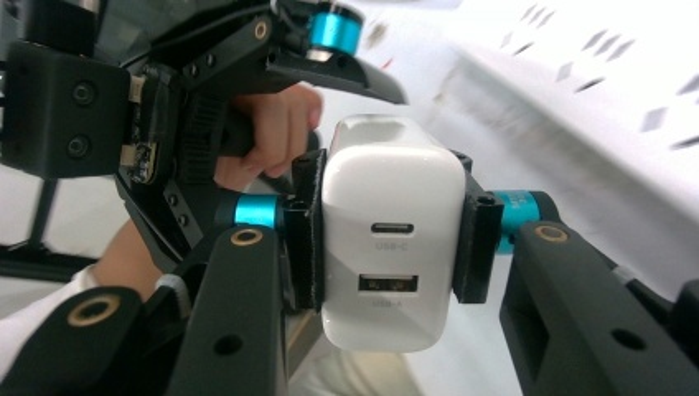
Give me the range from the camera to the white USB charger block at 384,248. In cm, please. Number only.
8.9
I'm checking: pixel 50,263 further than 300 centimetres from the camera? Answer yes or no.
no
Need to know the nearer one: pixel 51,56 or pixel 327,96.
pixel 51,56
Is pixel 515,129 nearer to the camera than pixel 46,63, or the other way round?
pixel 46,63
